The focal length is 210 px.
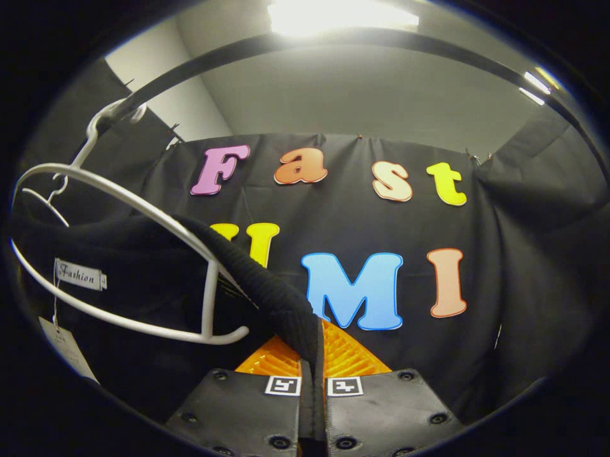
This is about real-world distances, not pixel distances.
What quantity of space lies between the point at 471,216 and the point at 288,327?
915 mm

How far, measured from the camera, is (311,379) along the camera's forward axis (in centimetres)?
6.7

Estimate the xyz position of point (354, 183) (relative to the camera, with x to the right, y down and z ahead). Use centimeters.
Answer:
(19.0, -19.8, 75.8)

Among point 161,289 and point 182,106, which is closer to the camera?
point 161,289

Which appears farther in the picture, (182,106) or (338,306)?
(182,106)

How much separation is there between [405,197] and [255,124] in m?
2.099

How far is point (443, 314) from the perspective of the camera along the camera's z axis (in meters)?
0.519

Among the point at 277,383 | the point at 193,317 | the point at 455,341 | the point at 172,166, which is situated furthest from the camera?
the point at 172,166

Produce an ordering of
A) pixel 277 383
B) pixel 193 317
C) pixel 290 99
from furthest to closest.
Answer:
pixel 290 99 → pixel 193 317 → pixel 277 383

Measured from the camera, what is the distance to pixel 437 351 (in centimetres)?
46.9

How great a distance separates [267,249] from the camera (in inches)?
26.15

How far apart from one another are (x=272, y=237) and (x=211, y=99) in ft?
6.986

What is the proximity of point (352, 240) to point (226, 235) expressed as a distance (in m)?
0.445

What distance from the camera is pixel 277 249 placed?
66.7 centimetres

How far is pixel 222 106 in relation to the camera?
1810 mm

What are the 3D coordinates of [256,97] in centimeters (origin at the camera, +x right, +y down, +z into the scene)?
(-52.8, -156.2, 169.2)

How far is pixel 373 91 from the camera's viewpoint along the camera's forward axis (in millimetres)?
1452

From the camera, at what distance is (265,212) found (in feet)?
2.404

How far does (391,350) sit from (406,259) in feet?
1.143

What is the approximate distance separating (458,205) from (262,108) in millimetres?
2120

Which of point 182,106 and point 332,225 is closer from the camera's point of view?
point 332,225

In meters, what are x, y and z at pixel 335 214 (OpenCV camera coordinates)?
(0.105, -0.054, 0.702)

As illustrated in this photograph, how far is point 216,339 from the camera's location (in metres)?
0.132
